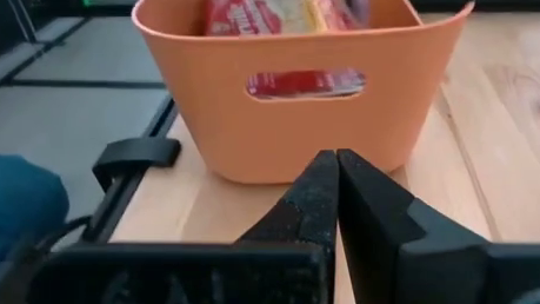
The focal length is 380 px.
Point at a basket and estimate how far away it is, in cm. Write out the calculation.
Position in the image: (295, 108)
Opposite edges: (151, 55), (453, 48)
Span in the image = √((453 − 151)² + (55 − 48)²) = 302 px
Real span ≈ 15.3 cm
Depth = focal length × real span ÷ span in the image = 380 × 15.3 ÷ 302 = 19.3 cm
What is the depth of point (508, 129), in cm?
29.1
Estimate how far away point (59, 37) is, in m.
2.467
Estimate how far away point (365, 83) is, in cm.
19.3
